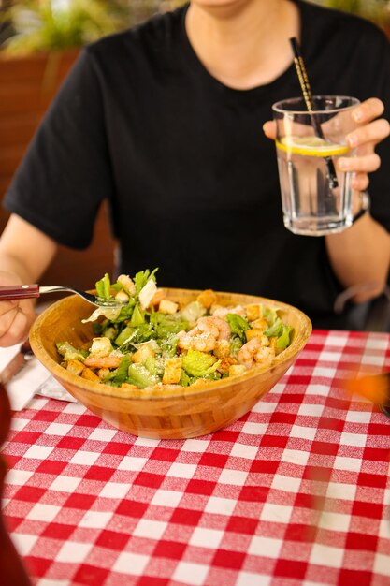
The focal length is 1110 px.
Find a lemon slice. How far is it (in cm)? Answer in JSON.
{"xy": [310, 146], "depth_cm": 112.7}
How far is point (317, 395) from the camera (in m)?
1.03
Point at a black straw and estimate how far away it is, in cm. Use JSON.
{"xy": [310, 104], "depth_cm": 116.0}
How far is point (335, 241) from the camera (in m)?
1.39
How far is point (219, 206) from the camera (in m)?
1.37
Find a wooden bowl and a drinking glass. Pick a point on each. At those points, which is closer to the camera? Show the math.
Wooden bowl: pixel (170, 402), depth ≈ 88.8 cm
Drinking glass: pixel (315, 163), depth ≈ 116.1 cm
Depths: 88.8 < 116.1
Closer to the camera: wooden bowl
